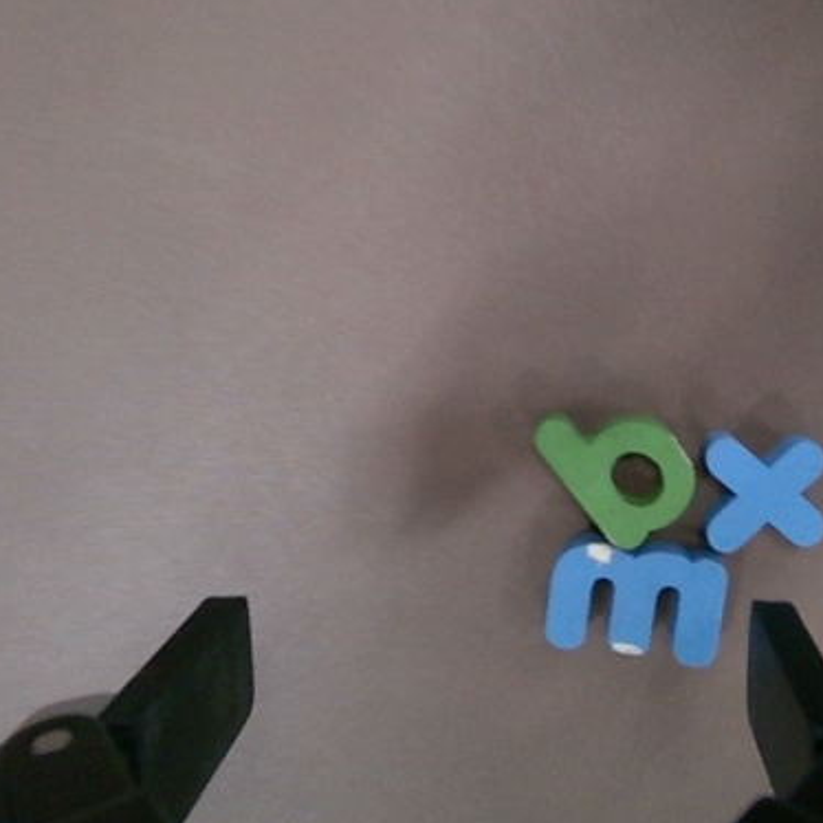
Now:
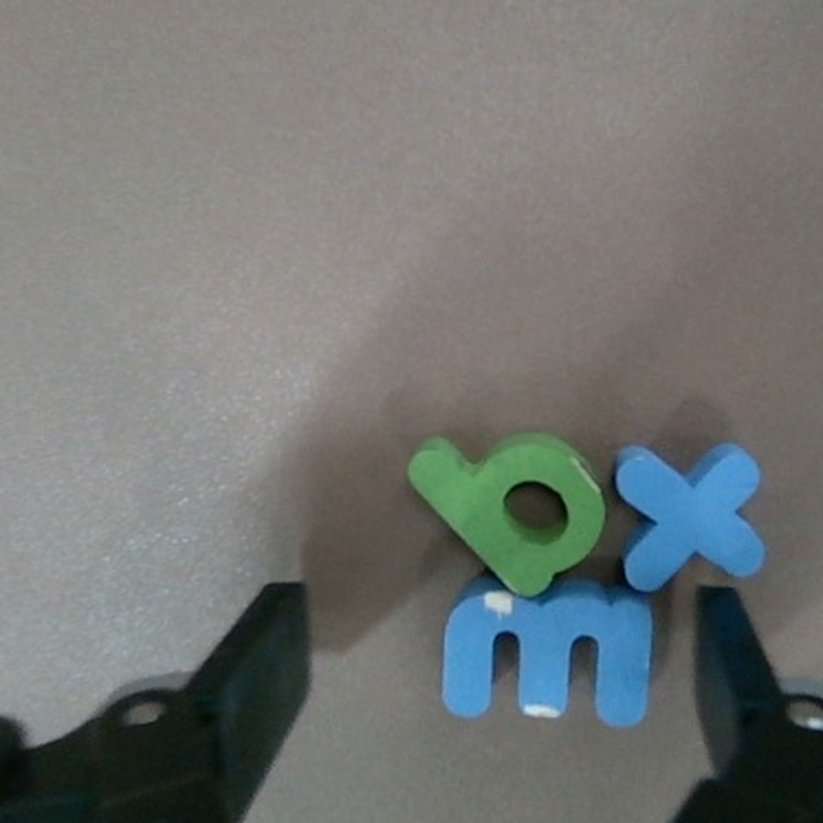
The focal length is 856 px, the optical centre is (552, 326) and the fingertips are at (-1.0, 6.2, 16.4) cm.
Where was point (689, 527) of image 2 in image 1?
[764, 502]
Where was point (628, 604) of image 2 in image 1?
[708, 562]
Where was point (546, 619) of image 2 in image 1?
[638, 570]
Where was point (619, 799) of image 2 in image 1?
[684, 734]
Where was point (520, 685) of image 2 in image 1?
[611, 625]
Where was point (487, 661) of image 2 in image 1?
[585, 602]
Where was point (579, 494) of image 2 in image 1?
[675, 466]
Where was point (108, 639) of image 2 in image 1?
[266, 563]
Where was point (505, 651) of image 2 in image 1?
[601, 595]
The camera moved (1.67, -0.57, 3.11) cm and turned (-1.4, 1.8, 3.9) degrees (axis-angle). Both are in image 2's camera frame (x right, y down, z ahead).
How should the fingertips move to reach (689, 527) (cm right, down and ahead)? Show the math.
In image 1: (764, 502)
Lens distortion: small
Without the rotation = (764, 502) rotated by (1.4, -1.8, -3.9) degrees = (745, 465)
Disparity in y = 465 - 527 = -62 px
Pixels from centre = 465 - 326 = 139 px
Depth = (focal length · move down - pixels from centre · move ahead) / disparity = (856 · (-0.57) - 139 · 3.11) / (-62) = (-487.92 - 432.29) / (-62) = -920.21 / (-62) = 14.8 cm
Right of the camera = (x - centre x) · depth / focal length = (689 - 552) · 14.8 / 856 = 2.4 cm
Down from the camera = (y - centre y) · depth / focal length = (527 - 326) · 14.8 / 856 = 3.5 cm
From the fingertips = (right, down, depth) - fingertips = (2.4, 3.5, 14.8) - (-1.0, 6.2, 16.4) = (3.4, -2.7, -1.6) cm
Would closing now pinch that exact spot? no
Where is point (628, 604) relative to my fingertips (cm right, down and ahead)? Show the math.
In image 1: (708, 562)
Lens distortion: small
Without the rotation = (708, 562) rotated by (1.4, -1.8, -3.9) degrees = (694, 528)
Disparity in y = 528 - 604 = -76 px
Pixels from centre = 528 - 326 = 202 px
Depth = (focal length · move down - pixels from centre · move ahead) / disparity = (856 · (-0.57) - 202 · 3.11) / (-76) = (-487.92 - 628.22) / (-76) = -1116.14 / (-76) = 14.7 cm
Right of the camera = (x - centre x) · depth / focal length = (628 - 552) · 14.7 / 856 = 1.3 cm
Down from the camera = (y - centre y) · depth / focal length = (604 - 326) · 14.7 / 856 = 4.8 cm
From the fingertips = (right, down, depth) - fingertips = (1.3, 4.8, 14.7) - (-1.0, 6.2, 16.4) = (2.3, -1.4, -1.7) cm
Would closing now pinch that exact spot? maybe
